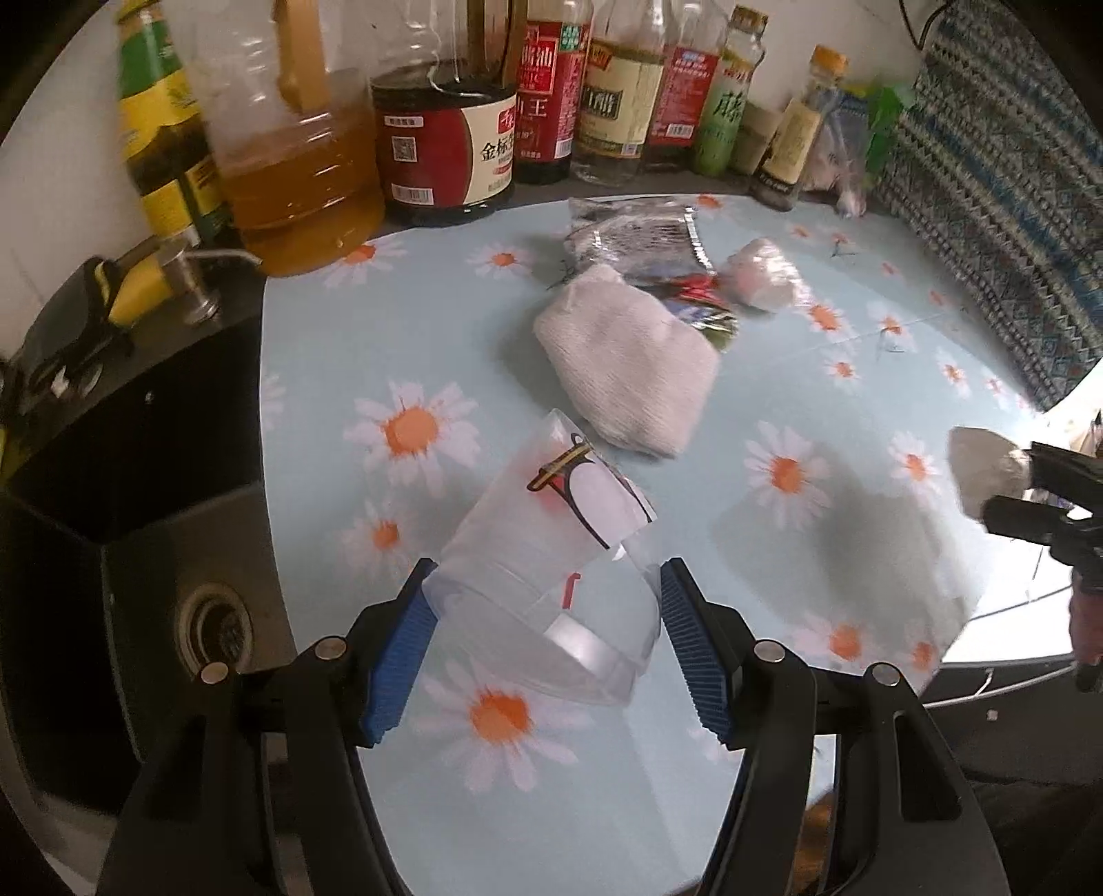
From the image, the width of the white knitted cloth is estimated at 8.9 cm.
